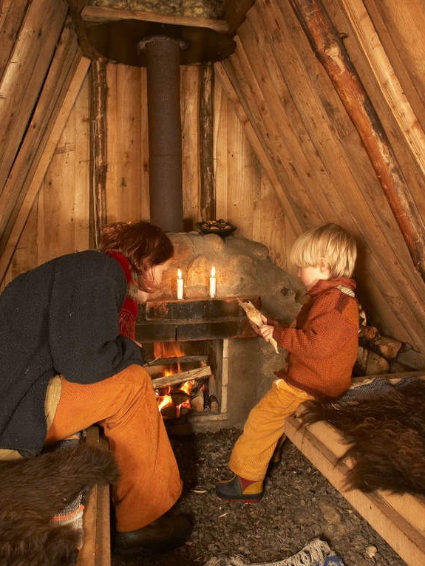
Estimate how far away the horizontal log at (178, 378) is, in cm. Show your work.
Edge pixels: (152, 384), (211, 369)
Real size ≈ 36.4 cm
Apparent size = √((211 - 152)² + (384 - 369)²) = 61 px
Focal length ≈ 490 px
Depth = focal length × real size / apparent size = 490 × 36.4 / 61 = 292.4 cm
